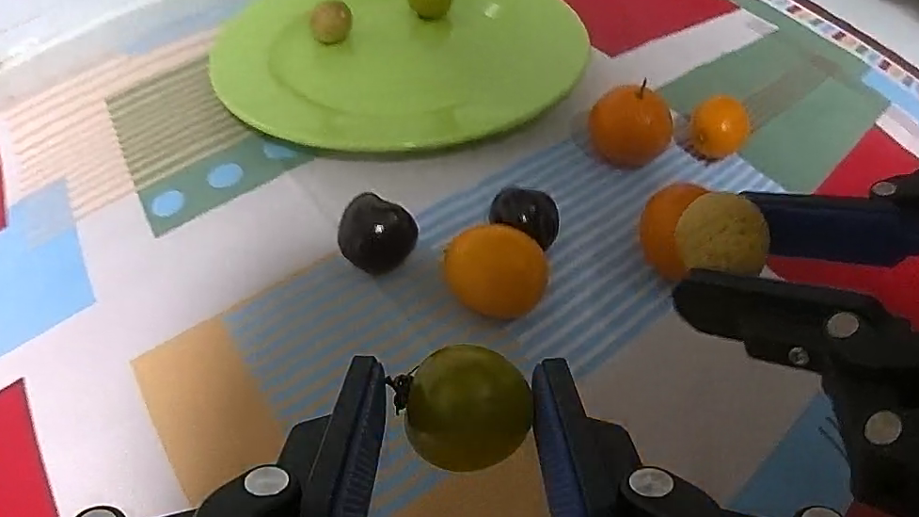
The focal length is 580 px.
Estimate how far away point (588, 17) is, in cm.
37.5
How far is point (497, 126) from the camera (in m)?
0.257
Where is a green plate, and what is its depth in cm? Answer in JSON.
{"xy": [530, 79], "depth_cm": 29.7}
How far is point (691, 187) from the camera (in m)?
0.213
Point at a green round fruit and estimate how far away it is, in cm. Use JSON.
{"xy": [467, 406], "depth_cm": 11.1}
